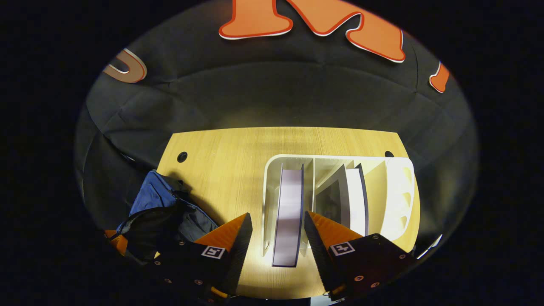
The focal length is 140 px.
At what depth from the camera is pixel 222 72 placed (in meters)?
0.232

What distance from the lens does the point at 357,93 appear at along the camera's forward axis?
27.2cm

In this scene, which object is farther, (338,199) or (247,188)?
(247,188)

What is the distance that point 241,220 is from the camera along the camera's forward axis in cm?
12.7

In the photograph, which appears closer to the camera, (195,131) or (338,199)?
(338,199)

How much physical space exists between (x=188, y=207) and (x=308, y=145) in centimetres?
45.3

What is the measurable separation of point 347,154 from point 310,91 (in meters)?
0.282

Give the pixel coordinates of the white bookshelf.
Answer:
(399, 191)

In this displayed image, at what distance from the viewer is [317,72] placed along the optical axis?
228mm

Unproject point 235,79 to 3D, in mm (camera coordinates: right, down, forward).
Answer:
(-85, -199, 259)

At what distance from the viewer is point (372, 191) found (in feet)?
0.849

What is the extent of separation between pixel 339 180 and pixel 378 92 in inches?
11.97

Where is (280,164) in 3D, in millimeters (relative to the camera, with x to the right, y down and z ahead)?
(15, 17, 254)

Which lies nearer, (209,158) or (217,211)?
(217,211)

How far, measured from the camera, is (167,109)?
1.091 ft

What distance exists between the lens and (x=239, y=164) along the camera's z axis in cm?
43.7

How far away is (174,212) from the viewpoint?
0.286 m

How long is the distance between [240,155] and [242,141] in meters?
0.066
